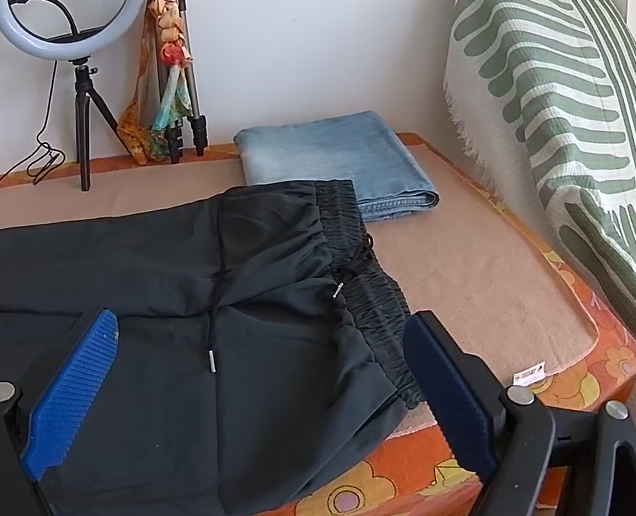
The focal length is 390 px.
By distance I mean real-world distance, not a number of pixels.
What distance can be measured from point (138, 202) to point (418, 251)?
0.397m

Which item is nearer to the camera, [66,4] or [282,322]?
[282,322]

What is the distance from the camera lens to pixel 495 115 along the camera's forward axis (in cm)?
61.6

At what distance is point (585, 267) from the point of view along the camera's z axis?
1.624ft

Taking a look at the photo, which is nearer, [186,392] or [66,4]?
[186,392]

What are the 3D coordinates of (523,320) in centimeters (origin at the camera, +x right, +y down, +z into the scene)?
(22.6, 7.3, 38.3)

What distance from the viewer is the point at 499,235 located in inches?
19.96

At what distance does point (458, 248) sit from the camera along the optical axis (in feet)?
1.573

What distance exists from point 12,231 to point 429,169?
685 mm

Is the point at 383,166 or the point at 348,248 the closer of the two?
the point at 348,248

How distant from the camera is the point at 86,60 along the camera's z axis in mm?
486

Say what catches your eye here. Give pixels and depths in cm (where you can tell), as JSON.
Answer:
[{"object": "striped blanket", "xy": [602, 136]}, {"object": "scarf", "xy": [172, 79], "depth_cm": 52.3}]

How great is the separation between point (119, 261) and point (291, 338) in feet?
0.669

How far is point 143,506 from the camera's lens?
0.681 ft

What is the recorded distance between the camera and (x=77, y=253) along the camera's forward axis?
41.5 cm

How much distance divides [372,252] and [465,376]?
0.365 m

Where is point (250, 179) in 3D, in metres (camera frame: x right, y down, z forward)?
(-0.093, -0.109, 0.528)

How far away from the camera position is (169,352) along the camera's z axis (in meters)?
0.320
